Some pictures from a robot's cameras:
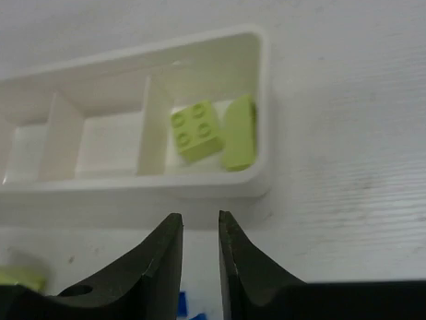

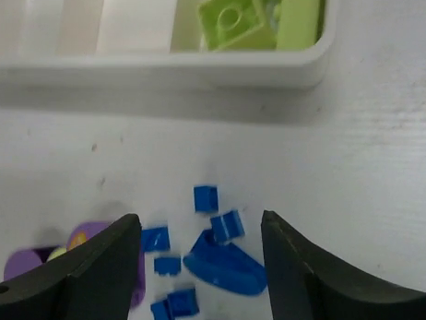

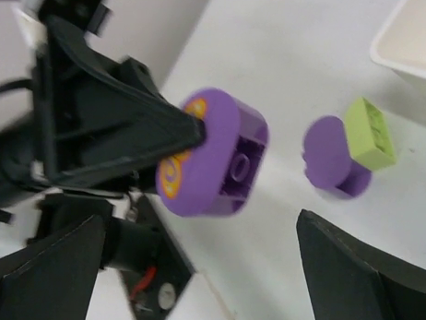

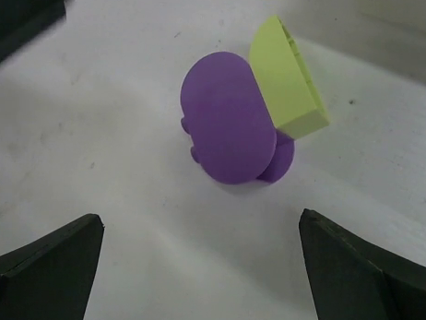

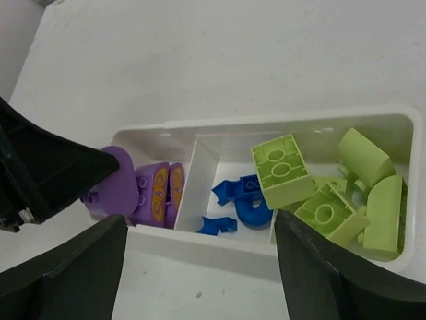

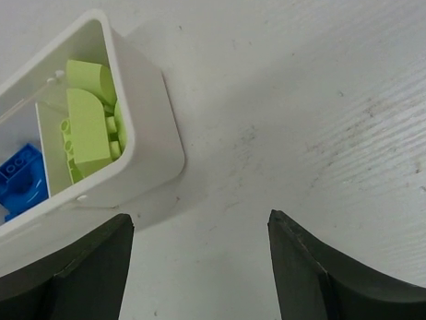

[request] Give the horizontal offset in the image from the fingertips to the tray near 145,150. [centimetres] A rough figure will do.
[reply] Maybe 3 centimetres left.
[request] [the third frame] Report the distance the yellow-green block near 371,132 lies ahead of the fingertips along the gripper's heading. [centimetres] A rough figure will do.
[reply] 11 centimetres from the fingertips.
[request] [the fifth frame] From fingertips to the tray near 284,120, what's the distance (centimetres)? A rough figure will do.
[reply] The gap is 13 centimetres.
